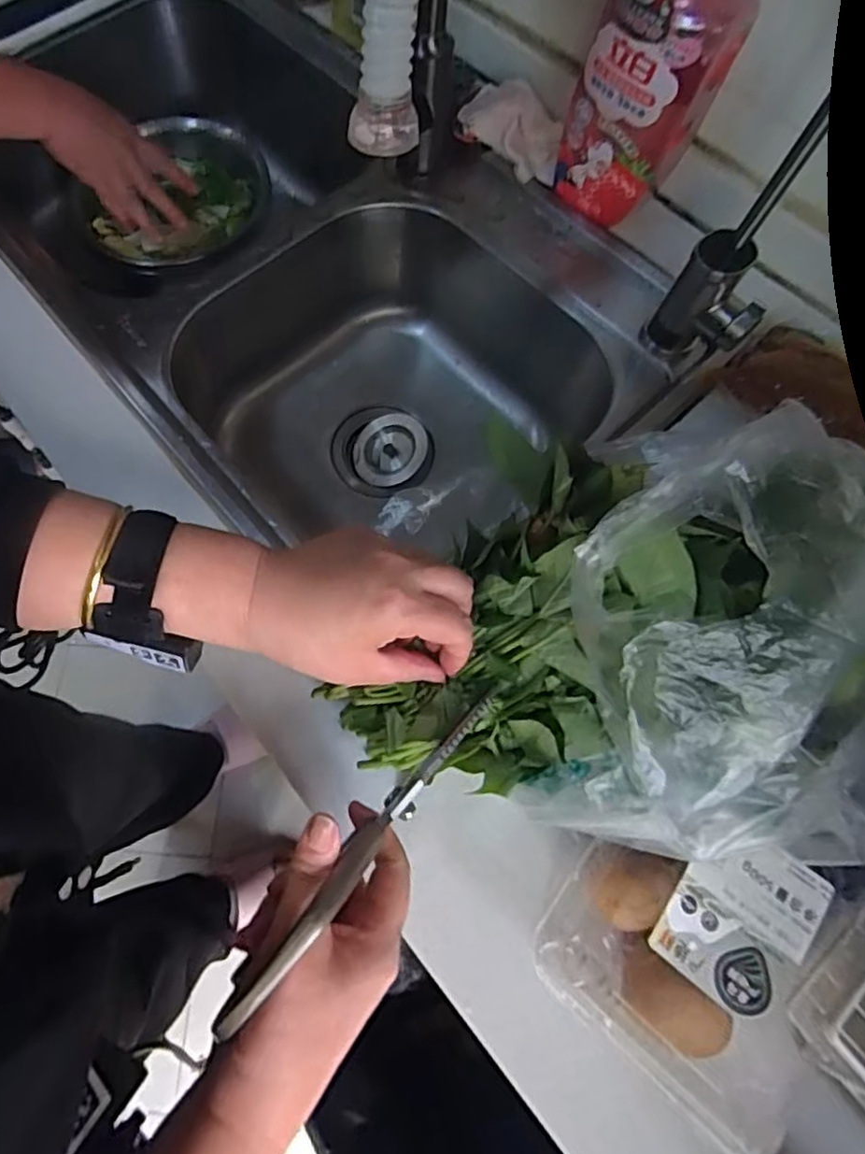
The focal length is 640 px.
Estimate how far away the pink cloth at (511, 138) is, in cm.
62.4
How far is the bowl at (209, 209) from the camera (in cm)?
77.9
